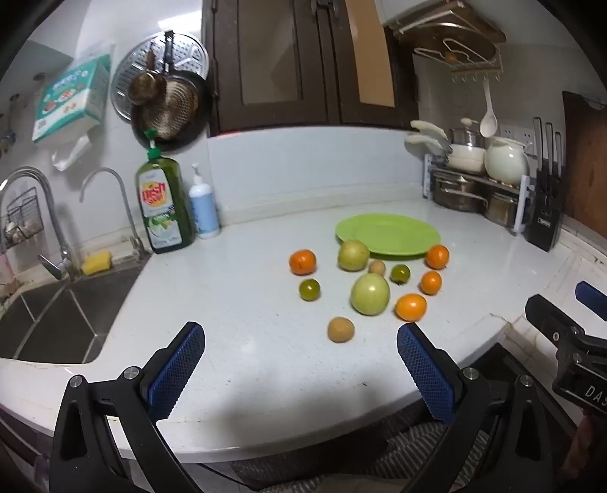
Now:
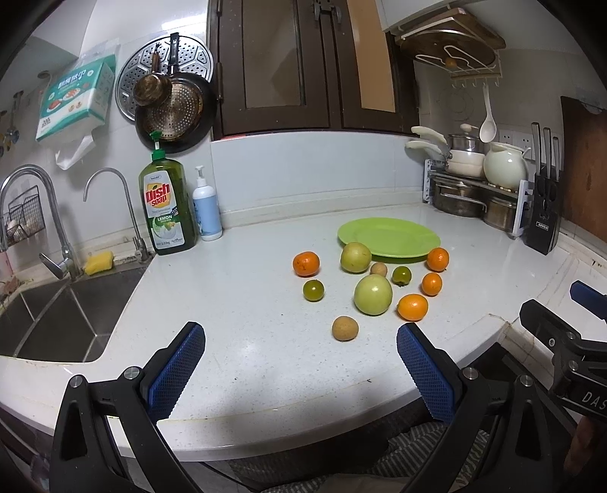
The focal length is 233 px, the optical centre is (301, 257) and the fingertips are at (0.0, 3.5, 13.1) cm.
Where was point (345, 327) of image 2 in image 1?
[340, 328]
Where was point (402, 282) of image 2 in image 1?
[400, 281]
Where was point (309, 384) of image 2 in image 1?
[304, 387]
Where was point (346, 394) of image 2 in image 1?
[342, 398]
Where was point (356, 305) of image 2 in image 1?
[352, 304]
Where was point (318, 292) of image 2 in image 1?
[314, 291]
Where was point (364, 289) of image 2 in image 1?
[361, 288]
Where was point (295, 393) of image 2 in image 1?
[289, 396]
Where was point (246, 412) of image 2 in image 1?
[240, 415]
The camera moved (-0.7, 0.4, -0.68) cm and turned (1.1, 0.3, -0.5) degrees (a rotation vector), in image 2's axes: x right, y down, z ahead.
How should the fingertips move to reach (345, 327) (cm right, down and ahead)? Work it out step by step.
In image 1: (340, 328)
Lens distortion: small
Without the rotation = (340, 328) rotated by (-1.1, -0.3, 0.5) degrees = (338, 333)
Shift in x = 338 - 345 = -7 px, too small to triangulate
Depth by eye ≈ 23.3 cm
Right of the camera ≈ 4.6 cm
Down from the camera ≈ 7.3 cm
Offset = (right, down, depth) - fingertips = (4.6, 7.3, 23.3) - (0.0, 3.5, 13.1) = (4.6, 3.8, 10.2) cm
Would closing now pinch that exact spot? no
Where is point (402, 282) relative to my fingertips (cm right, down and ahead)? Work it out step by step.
In image 1: (400, 281)
Lens distortion: small
Without the rotation = (400, 281) rotated by (-1.1, -0.3, 0.5) degrees = (399, 286)
Shift in y = 286 - 282 = 4 px, too small to triangulate
Depth by eye ≈ 31.9 cm
Right of the camera ≈ 14.9 cm
Down from the camera ≈ 3.7 cm
Offset = (right, down, depth) - fingertips = (14.9, 3.7, 31.9) - (0.0, 3.5, 13.1) = (14.9, 0.2, 18.8) cm
Would closing now pinch that exact spot? no
